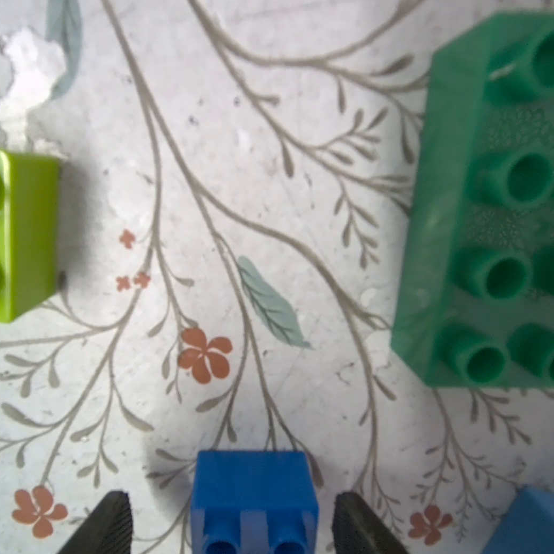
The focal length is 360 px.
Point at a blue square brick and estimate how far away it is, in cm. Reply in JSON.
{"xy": [254, 495], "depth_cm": 9.0}
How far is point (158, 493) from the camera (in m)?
0.11
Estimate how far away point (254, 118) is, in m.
0.08
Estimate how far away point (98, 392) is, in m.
0.10
